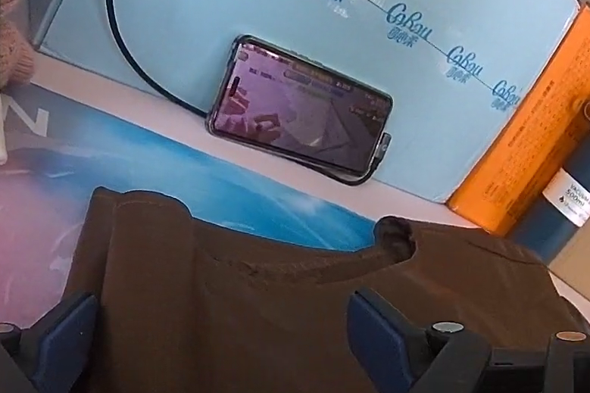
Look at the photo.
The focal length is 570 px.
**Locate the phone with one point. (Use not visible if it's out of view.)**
(301, 112)

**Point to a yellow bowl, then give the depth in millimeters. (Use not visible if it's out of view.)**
not visible

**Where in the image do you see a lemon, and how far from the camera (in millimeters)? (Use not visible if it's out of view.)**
not visible

